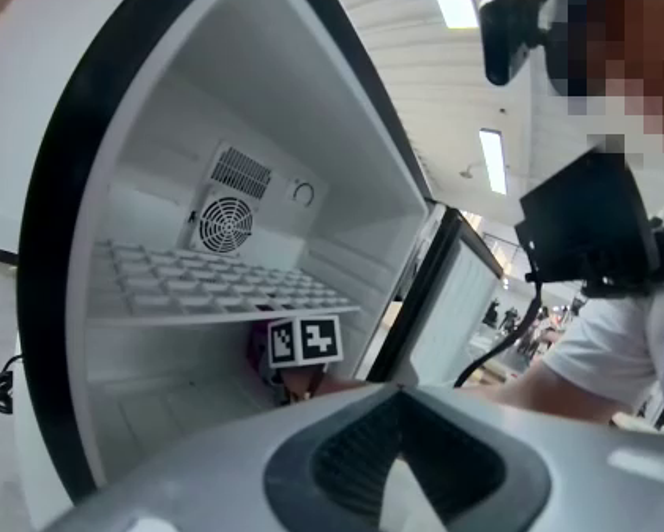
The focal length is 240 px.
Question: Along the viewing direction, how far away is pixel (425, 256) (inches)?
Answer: 13.0 in.

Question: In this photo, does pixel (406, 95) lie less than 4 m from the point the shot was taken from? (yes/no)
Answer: Yes.

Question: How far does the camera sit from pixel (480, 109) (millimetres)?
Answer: 1722 mm.

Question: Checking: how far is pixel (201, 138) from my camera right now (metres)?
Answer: 0.259 m.

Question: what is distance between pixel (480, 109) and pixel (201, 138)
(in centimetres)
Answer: 250.0 cm.

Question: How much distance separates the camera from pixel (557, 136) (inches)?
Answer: 52.6 in.

